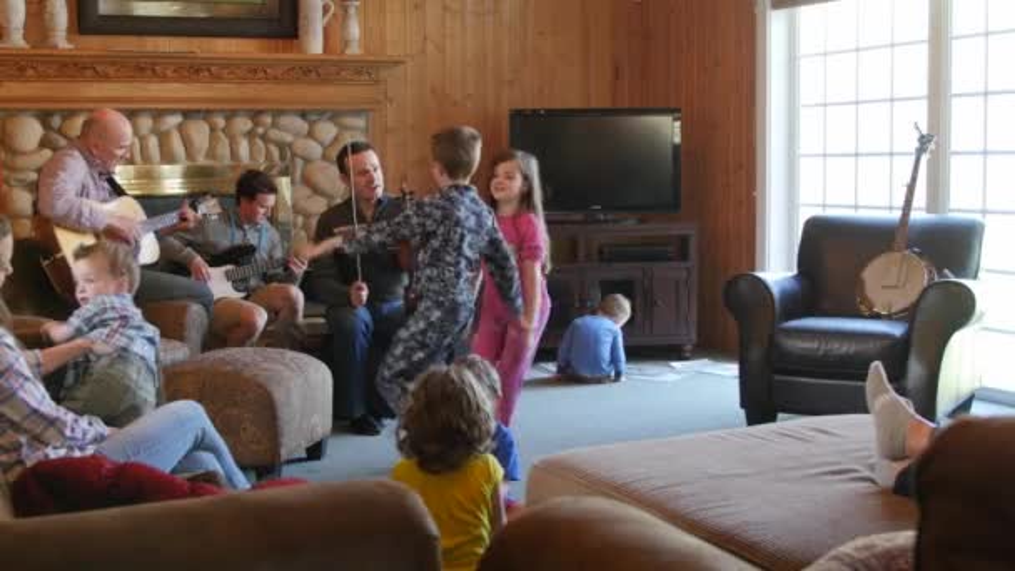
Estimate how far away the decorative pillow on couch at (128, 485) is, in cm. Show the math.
Endpoints: (12, 509), (220, 485)
Physical size ≈ 32.7 cm
Apparent size = √((220 - 12)² + (509 - 485)²) = 209 px
Focal length ≈ 1280 px
Depth = focal length · physical size / apparent size = 1280 · 32.7 / 209 = 200.3 cm
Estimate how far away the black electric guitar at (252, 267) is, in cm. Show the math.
Endpoints: (208, 281), (286, 259)
Physical size ≈ 34.4 cm
Apparent size = √((286 - 208)² + (281 - 259)²) = 81 px
Depth = focal length · physical size / apparent size = 1280 · 34.4 / 81 = 543.6 cm
